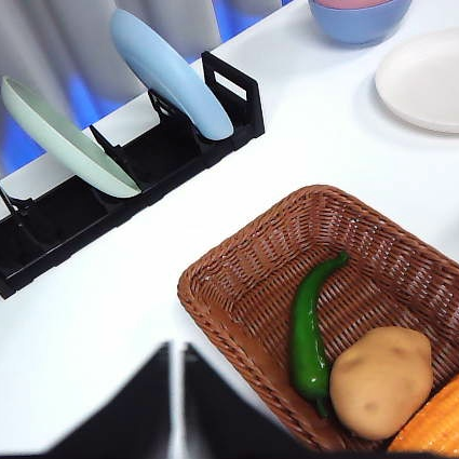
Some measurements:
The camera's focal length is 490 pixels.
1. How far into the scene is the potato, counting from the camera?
Around 35.1 cm
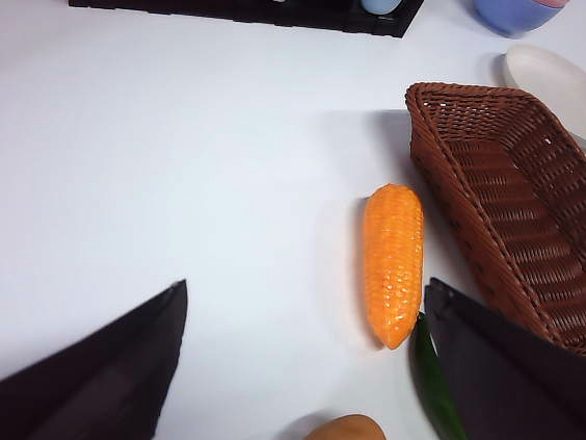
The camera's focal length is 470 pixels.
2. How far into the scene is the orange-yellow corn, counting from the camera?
Around 37.1 cm
